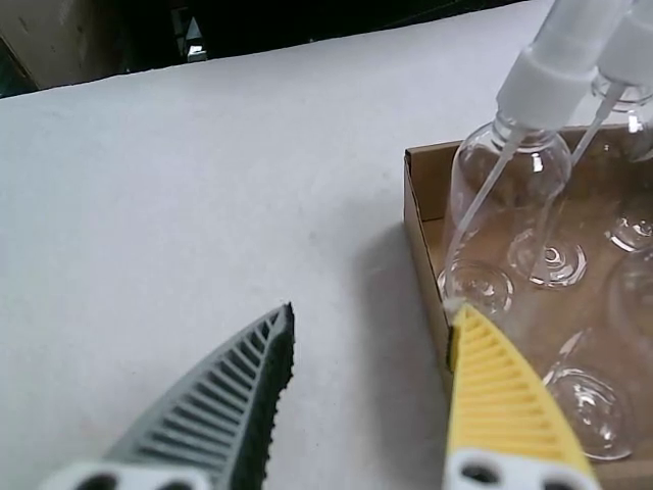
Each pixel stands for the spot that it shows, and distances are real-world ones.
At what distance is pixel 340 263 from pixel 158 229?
0.381 feet

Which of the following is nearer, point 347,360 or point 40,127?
point 347,360

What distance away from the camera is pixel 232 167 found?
31.4 cm

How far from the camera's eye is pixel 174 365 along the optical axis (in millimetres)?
222

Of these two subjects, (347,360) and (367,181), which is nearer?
(347,360)

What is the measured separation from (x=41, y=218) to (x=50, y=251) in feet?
0.110

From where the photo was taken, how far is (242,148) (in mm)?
326

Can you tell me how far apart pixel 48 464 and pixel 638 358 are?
0.260 meters

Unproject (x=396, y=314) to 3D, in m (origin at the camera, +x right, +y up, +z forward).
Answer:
(0.035, -0.034, 0.229)

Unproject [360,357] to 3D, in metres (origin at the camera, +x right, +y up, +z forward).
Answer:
(0.016, -0.052, 0.216)

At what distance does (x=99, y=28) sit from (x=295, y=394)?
1396 mm

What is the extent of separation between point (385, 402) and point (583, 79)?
14.4cm

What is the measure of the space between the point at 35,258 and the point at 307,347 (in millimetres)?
179

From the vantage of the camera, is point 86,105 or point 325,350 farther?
point 86,105

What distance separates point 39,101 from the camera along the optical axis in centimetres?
39.4

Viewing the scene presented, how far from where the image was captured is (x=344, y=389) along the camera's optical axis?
207mm

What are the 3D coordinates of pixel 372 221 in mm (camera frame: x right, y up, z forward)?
(27, 15, 271)

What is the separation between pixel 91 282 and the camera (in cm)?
26.1

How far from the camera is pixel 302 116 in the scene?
13.52 inches

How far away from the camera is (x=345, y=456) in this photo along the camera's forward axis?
0.189 meters

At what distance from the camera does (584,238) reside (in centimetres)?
24.4

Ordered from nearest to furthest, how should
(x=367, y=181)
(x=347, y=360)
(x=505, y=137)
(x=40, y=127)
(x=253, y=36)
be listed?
(x=505, y=137), (x=347, y=360), (x=367, y=181), (x=40, y=127), (x=253, y=36)

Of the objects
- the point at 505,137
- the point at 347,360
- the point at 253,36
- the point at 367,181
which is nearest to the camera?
the point at 505,137
